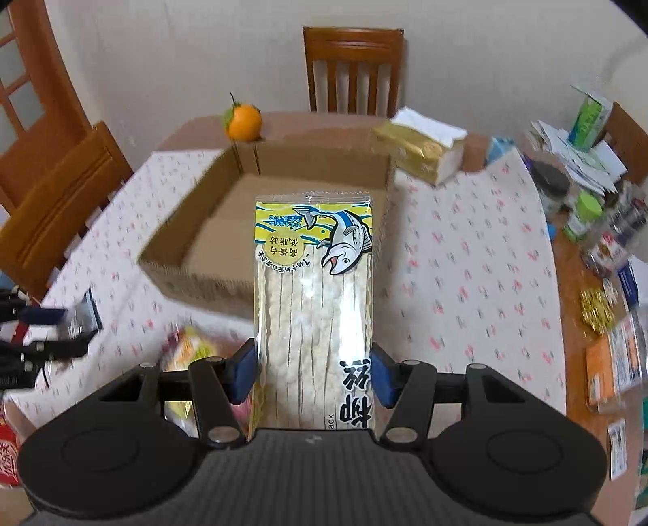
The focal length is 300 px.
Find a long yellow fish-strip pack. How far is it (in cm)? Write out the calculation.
Pixel: (314, 293)
Endpoints: (255, 313), (371, 312)
Span in the image = sqrt((371 - 255)^2 + (313 - 312)^2) = 116 px
Real span: about 5.2 cm
Distance = focal length * real span / span in the image = 300 * 5.2 / 116 = 13.4 cm
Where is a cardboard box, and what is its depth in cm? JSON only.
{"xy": [199, 258], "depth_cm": 37.0}
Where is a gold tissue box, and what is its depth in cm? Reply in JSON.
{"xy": [415, 152], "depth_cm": 41.5}
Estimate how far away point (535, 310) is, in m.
0.30
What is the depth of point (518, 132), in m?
0.99
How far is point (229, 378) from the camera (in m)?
0.10
